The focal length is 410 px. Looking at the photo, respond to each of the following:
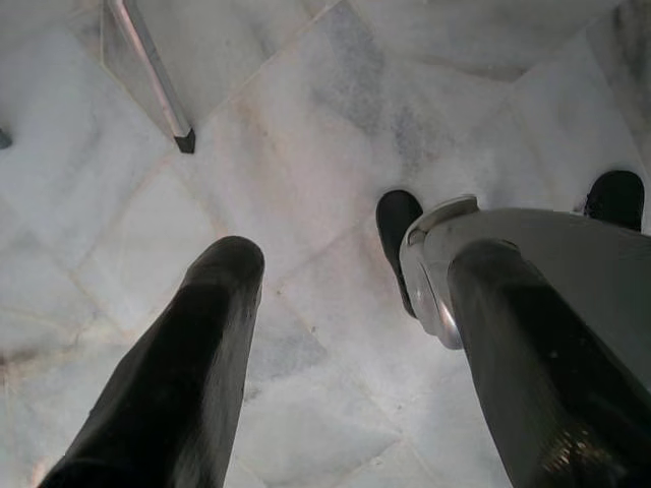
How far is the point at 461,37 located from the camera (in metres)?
0.552

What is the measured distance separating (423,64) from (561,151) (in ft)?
0.741

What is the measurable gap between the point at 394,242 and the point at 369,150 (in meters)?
0.135

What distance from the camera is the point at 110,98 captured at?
0.605 m

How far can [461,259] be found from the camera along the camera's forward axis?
9.9 cm

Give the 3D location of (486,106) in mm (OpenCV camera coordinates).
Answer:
(222, -193, 563)

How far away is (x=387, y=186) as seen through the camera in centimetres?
59.1

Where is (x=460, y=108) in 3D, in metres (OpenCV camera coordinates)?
(0.187, -0.191, 0.566)

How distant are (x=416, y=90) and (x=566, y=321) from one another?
558mm

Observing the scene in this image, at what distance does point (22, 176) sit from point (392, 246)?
58.4cm

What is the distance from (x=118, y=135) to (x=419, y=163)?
449 mm

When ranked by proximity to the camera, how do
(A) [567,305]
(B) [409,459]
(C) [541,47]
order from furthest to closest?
(B) [409,459], (C) [541,47], (A) [567,305]

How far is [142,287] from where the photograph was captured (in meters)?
0.649

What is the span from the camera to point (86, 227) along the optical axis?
0.642 metres

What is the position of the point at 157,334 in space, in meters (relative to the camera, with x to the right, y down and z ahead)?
(-0.026, 0.014, 0.064)

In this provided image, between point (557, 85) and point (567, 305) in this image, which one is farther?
point (557, 85)

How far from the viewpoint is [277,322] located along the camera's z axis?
2.102ft

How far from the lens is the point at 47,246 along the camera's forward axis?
25.75 inches

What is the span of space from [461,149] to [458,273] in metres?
0.520

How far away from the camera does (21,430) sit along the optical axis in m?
0.727

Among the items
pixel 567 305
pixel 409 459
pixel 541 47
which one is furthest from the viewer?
pixel 409 459

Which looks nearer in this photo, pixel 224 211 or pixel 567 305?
pixel 567 305

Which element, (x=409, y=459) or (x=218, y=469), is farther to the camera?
(x=409, y=459)
